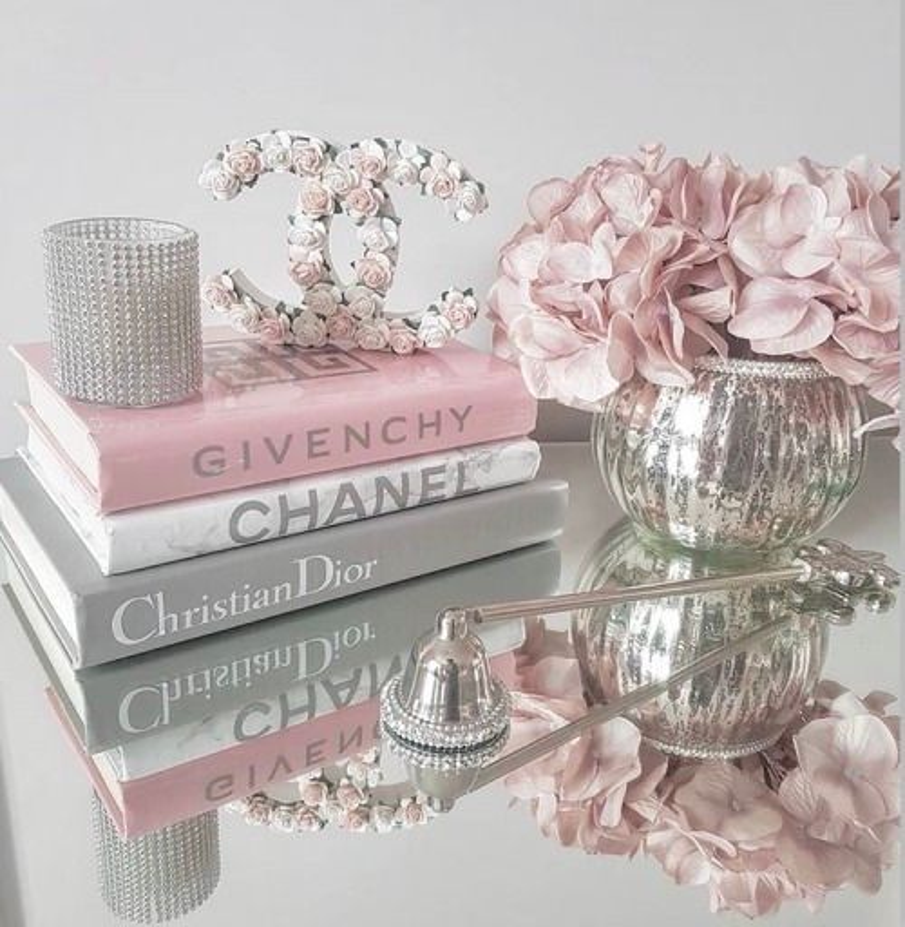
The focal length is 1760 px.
- Am I right that the chanel cc logo ornament is wider than 66 millimeters?
- Yes.
- I'm curious how wide the crystal-studded votive holder at 123,310 is. (in mm)
- 71 millimeters.
- how long the pink book at 281,419 in real life
(in mm)
- 234 millimeters.
